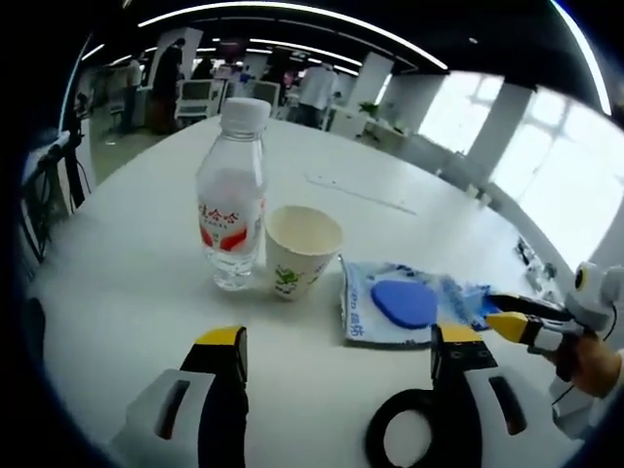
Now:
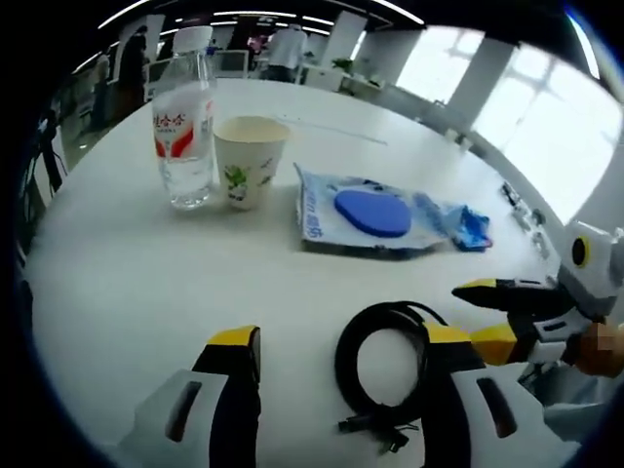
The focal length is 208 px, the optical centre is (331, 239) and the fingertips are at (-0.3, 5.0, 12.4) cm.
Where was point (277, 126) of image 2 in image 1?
[329, 224]
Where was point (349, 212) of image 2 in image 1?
[385, 305]
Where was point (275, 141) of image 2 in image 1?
[331, 252]
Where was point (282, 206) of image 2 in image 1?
[325, 297]
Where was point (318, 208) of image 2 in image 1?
[358, 303]
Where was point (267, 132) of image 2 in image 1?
[318, 228]
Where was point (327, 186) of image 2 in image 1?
[366, 277]
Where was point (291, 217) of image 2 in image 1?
[334, 312]
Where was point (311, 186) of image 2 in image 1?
[353, 280]
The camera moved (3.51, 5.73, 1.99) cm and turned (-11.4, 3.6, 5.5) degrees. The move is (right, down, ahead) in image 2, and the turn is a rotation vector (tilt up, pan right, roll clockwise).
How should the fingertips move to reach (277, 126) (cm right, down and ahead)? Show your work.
Same point in image 1: (329, 224)
Lens distortion: too large to triangulate
Estimated depth ≈ 17.9 cm
Right of the camera ≈ -5.4 cm
Down from the camera ≈ -11.3 cm
Offset = (right, down, depth) - fingertips = (-5.4, -11.3, 17.9) - (-0.3, 5.0, 12.4) = (-5.1, -16.3, 5.5) cm
Would the fingertips close on that exact spot? no
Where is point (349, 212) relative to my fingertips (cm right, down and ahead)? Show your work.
Same point in image 1: (385, 305)
Lens distortion: too large to triangulate
Estimated depth ≈ 23.2 cm
Right of the camera = (x - centre x) * depth / focal length = (349 - 331) * 23.2 / 208 = 2.0 cm
Down from the camera = (y - centre y) * depth / focal length = (212 - 239) * 23.2 / 208 = -3.0 cm
Offset = (right, down, depth) - fingertips = (2.0, -3.0, 23.2) - (-0.3, 5.0, 12.4) = (2.3, -8.0, 10.8) cm
Would the fingertips close on that exact spot? no
